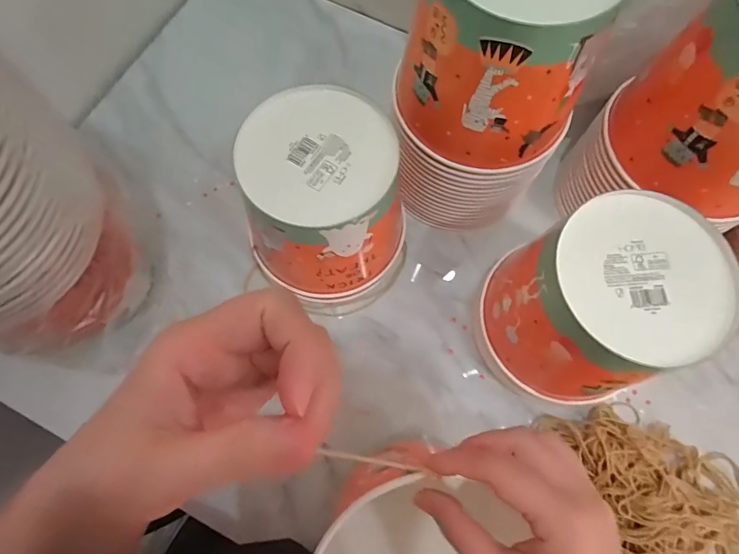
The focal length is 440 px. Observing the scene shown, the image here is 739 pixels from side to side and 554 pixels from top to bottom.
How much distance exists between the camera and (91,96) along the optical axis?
49.8 centimetres

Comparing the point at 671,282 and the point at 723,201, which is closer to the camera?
the point at 671,282

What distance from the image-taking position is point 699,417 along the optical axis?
44.4 centimetres

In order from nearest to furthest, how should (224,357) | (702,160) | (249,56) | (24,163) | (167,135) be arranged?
(224,357) < (24,163) < (702,160) < (167,135) < (249,56)

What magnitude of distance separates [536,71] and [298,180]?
0.195 meters

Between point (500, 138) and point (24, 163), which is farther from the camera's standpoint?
point (500, 138)

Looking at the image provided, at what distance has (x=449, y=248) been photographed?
1.594 feet

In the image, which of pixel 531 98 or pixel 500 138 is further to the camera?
pixel 500 138

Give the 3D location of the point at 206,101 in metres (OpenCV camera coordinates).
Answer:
(-0.191, -0.206, 0.521)

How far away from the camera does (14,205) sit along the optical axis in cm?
26.0

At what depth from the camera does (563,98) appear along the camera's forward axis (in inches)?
12.88

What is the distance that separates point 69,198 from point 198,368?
0.719ft

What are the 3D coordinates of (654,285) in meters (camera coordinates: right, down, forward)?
(0.202, 0.006, 0.316)

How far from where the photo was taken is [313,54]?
0.561 meters

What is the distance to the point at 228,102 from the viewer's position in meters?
0.526

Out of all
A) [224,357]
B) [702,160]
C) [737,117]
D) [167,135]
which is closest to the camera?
[224,357]

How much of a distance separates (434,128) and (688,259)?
21.2 cm

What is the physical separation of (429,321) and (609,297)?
18.8 centimetres

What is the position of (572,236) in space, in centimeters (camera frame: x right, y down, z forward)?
(14.4, -2.9, 31.6)

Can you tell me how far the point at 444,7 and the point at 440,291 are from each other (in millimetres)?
266

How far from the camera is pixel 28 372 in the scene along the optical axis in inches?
22.04

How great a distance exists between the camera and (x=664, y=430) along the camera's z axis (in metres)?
0.426

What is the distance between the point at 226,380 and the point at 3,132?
0.201 m
